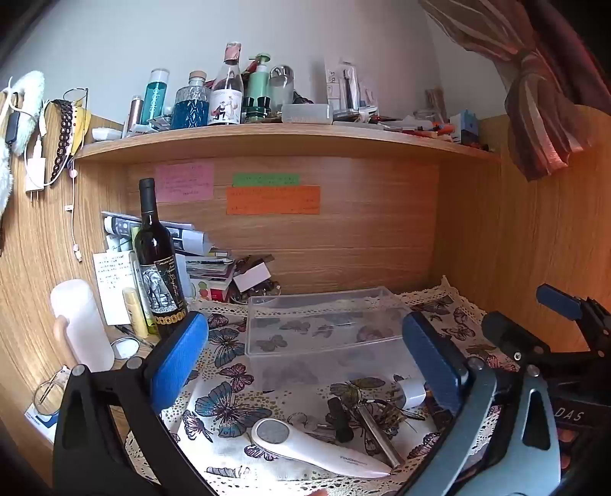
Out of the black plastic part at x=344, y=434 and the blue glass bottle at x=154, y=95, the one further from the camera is the blue glass bottle.
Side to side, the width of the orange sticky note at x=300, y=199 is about 6 cm.
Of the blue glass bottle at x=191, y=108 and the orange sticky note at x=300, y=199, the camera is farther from the orange sticky note.
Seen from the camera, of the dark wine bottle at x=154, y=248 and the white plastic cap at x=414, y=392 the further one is the dark wine bottle.
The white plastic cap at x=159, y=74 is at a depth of 29 cm.
